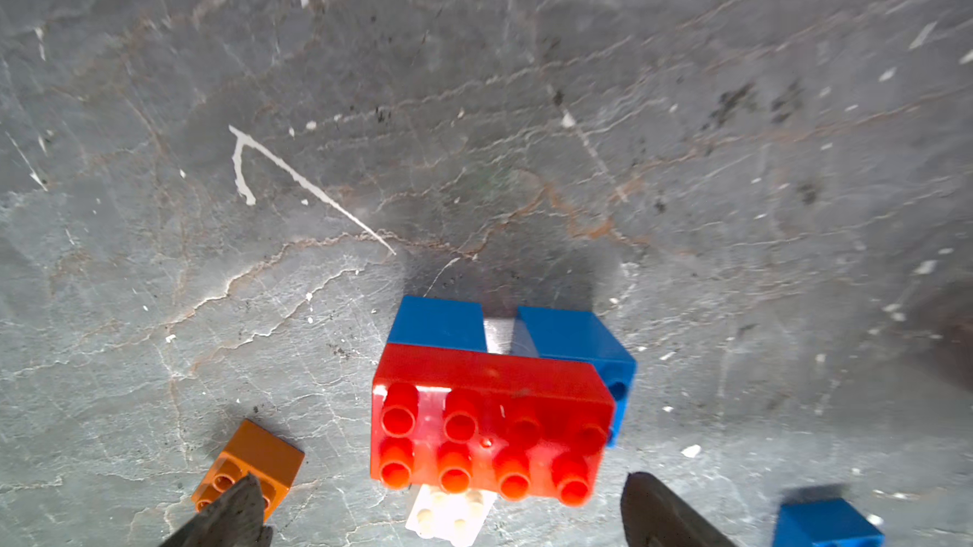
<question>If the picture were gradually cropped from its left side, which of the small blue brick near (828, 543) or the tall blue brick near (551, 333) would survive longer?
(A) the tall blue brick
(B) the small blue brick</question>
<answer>(B) the small blue brick</answer>
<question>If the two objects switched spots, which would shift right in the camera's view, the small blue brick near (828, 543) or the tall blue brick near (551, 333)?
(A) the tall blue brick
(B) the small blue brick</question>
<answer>(A) the tall blue brick</answer>
